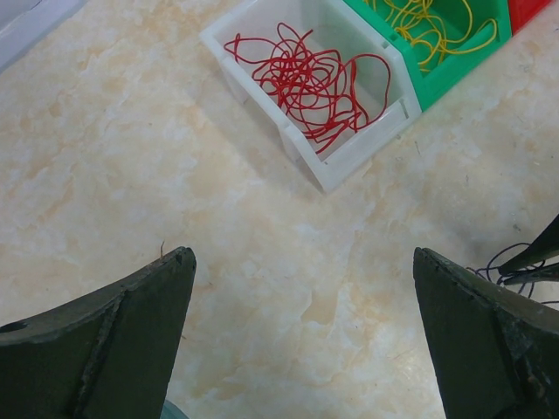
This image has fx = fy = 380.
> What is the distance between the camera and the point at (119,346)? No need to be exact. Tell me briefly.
The depth of the point at (119,346) is 9 centimetres.
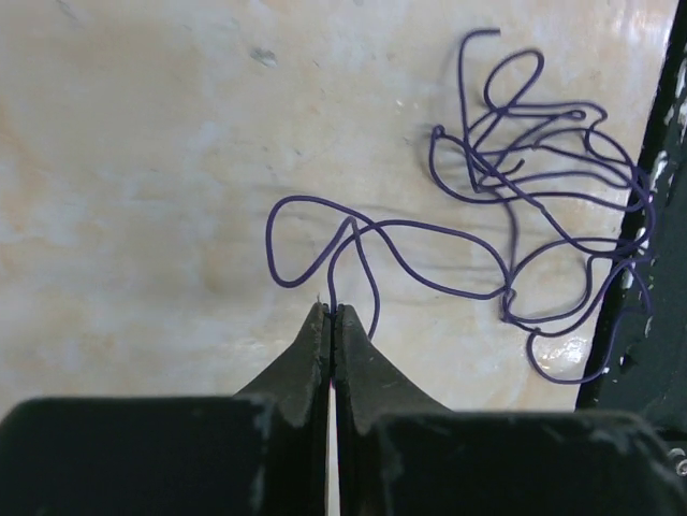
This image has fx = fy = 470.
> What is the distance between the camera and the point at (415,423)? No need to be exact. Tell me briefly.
The depth of the point at (415,423) is 3 centimetres.
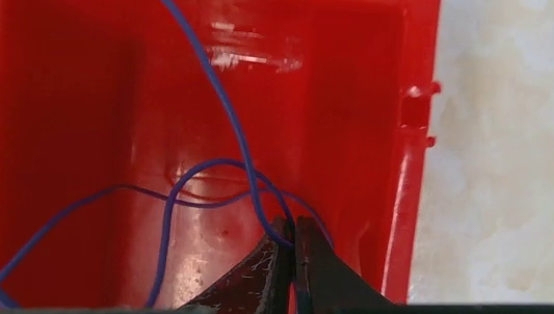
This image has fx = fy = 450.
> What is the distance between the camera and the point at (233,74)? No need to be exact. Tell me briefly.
The depth of the point at (233,74) is 19 centimetres.
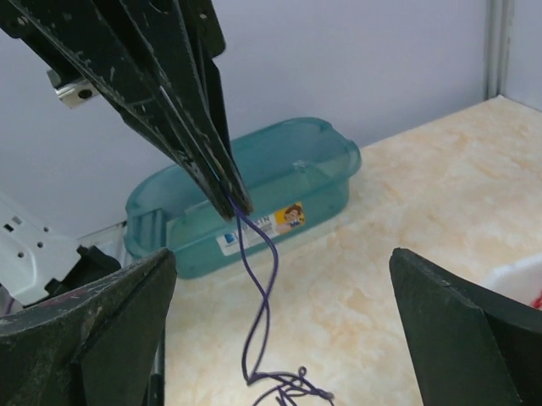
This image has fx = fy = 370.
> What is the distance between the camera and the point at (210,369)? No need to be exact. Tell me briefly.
The depth of the point at (210,369) is 42 centimetres.
